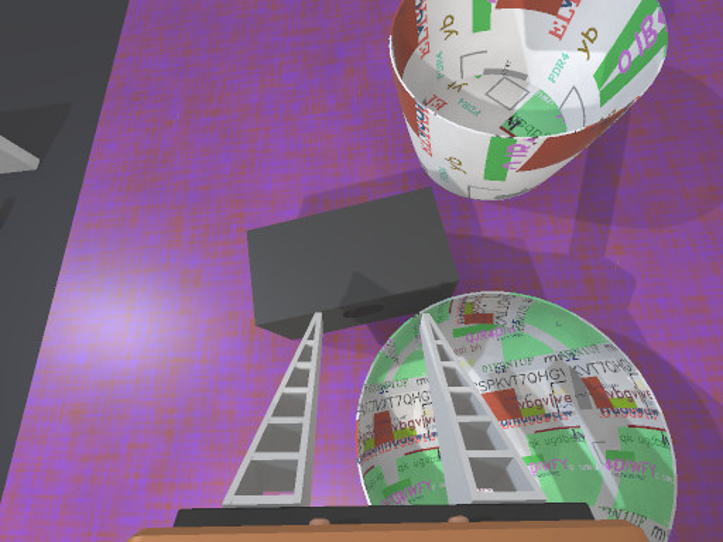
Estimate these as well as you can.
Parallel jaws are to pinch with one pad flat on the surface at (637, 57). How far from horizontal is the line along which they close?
Approx. 8°.
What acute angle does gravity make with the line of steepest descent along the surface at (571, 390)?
Approx. 49°.
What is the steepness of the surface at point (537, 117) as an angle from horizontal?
Approx. 0°.
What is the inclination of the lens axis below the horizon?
Approx. 70°.
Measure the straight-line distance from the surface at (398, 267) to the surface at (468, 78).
Approx. 20.2 cm.
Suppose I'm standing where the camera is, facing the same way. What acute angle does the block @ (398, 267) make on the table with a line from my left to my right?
Approx. 11°.
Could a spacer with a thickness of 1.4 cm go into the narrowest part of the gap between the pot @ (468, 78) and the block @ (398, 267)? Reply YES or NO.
YES.
